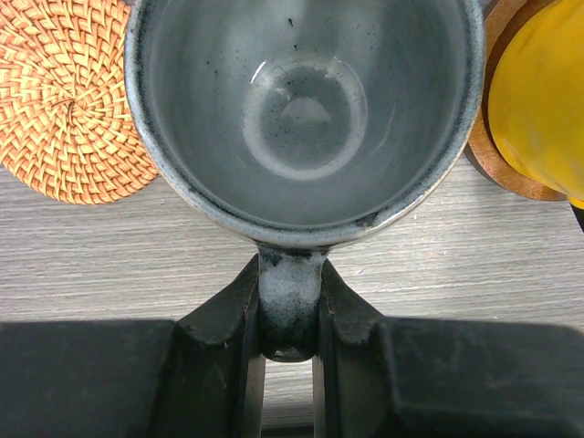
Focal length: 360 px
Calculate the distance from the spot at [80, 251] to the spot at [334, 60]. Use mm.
approximately 164 millimeters

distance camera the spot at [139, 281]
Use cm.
approximately 19.9 centimeters

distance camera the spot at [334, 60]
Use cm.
approximately 13.0 centimeters

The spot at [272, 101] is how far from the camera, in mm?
approximately 134 millimeters

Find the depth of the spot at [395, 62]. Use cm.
approximately 11.8 centimeters

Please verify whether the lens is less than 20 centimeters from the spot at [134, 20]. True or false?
true

